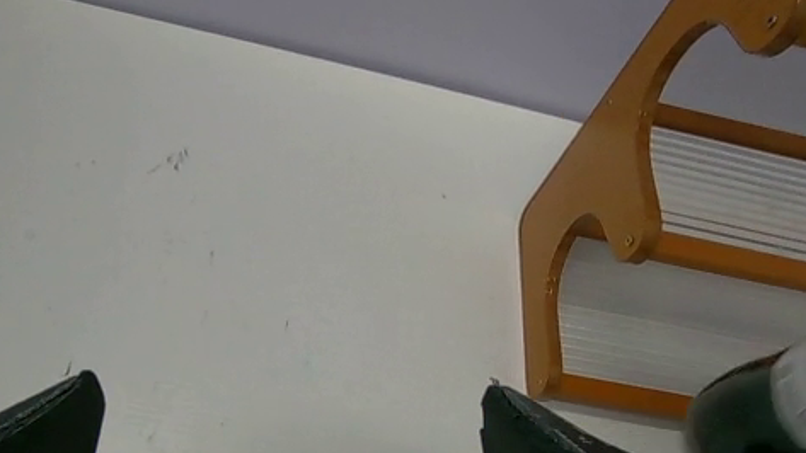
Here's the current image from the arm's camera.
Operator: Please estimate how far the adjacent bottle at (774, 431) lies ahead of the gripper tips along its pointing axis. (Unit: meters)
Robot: 0.047 m
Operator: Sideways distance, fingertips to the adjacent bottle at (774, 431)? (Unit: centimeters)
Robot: right: 18.0 cm
